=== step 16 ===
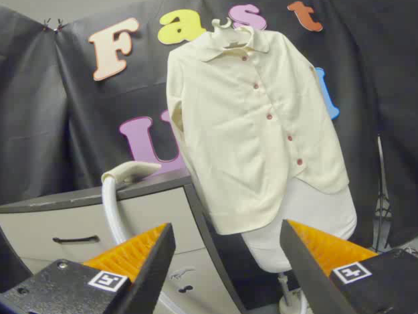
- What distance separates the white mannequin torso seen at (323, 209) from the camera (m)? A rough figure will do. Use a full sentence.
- In camera coordinates, the white mannequin torso seen at (323, 209) has a depth of 0.50 meters.
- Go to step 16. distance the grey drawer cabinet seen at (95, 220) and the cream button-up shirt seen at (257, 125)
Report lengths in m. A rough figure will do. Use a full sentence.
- Measured point to point, the grey drawer cabinet seen at (95, 220) and the cream button-up shirt seen at (257, 125) are 0.43 meters apart.
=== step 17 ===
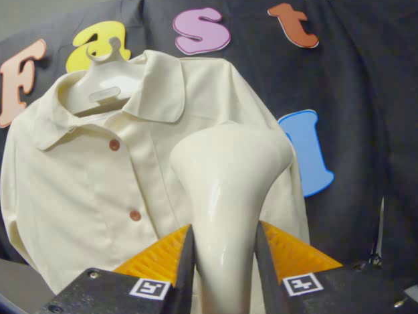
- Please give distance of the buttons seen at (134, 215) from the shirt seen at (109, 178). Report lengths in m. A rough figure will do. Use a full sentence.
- The estimated distance from the shirt seen at (109, 178) to the buttons seen at (134, 215) is 0.06 meters.
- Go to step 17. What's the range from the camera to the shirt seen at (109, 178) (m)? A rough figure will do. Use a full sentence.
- The shirt seen at (109, 178) lies at roughly 0.24 meters from the camera.
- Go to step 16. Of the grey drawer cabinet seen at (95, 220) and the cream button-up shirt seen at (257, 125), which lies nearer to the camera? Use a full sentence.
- Of the grey drawer cabinet seen at (95, 220) and the cream button-up shirt seen at (257, 125), the shallower in depth is the grey drawer cabinet.
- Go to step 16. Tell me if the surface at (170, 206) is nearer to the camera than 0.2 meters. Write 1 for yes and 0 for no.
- 0
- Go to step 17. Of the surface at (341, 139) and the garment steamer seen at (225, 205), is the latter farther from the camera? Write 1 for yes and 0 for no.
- 0
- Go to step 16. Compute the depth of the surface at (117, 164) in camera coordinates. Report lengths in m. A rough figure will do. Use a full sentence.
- Looking through the camera, the surface at (117, 164) is about 0.85 meters away.
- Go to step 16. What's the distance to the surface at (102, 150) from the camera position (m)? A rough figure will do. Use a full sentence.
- The camera depth at the surface at (102, 150) is 0.82 meters.
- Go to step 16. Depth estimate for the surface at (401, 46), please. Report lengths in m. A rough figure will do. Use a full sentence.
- The surface at (401, 46) is at a depth of 0.66 meters.
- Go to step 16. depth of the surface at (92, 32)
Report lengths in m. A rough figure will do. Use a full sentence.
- The camera is separated from the surface at (92, 32) by 0.80 meters.
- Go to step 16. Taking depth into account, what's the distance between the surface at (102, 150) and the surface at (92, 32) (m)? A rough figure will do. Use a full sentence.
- The actual distance between the surface at (102, 150) and the surface at (92, 32) is close to 0.68 meters.
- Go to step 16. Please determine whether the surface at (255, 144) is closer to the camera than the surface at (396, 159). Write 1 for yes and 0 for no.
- 1
